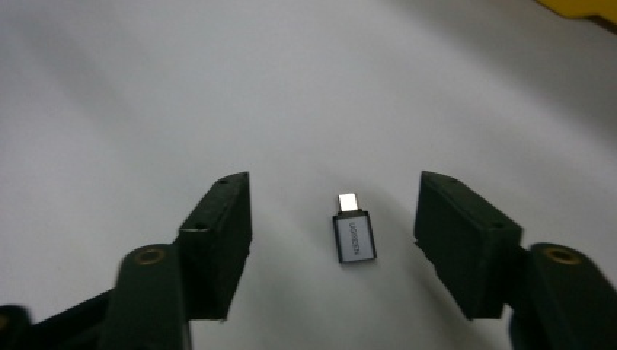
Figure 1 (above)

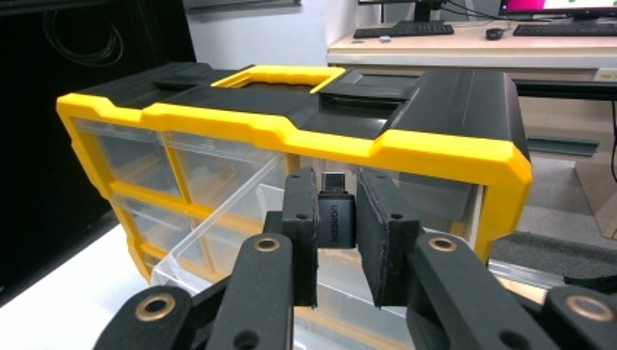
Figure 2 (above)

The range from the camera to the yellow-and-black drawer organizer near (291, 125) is 20 centimetres.
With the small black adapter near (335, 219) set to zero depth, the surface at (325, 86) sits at 16 centimetres.
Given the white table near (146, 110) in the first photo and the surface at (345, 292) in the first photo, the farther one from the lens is the white table near (146, 110) in the first photo.
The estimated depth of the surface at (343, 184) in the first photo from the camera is 13 centimetres.
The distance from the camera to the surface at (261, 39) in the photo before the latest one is 16 centimetres.
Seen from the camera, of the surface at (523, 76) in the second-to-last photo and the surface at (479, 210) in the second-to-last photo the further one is the surface at (523, 76) in the second-to-last photo.
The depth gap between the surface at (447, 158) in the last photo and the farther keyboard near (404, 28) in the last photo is 133 centimetres.
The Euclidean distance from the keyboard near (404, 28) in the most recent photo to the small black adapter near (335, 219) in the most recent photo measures 162 centimetres.
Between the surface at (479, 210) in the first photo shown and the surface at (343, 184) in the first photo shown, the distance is 6 centimetres.
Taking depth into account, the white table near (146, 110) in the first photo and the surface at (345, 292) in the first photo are 13 centimetres apart.
